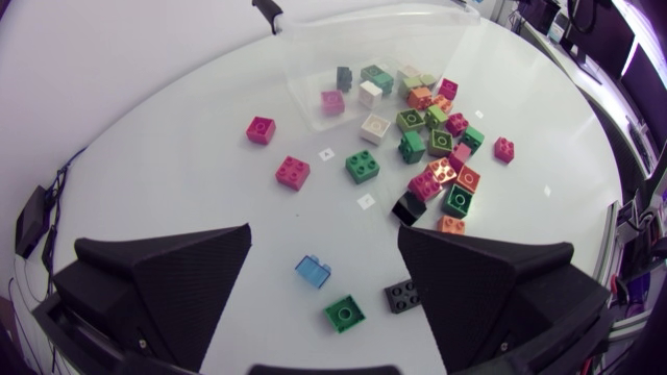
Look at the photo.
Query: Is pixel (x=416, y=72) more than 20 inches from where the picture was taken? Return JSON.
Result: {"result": false}
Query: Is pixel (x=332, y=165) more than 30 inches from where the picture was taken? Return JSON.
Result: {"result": false}
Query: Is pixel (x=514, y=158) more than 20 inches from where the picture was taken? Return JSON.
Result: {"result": false}
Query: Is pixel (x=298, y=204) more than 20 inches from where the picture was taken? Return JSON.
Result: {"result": false}
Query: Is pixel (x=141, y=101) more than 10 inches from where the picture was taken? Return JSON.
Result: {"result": true}
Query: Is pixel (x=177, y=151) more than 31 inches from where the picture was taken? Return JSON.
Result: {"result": false}
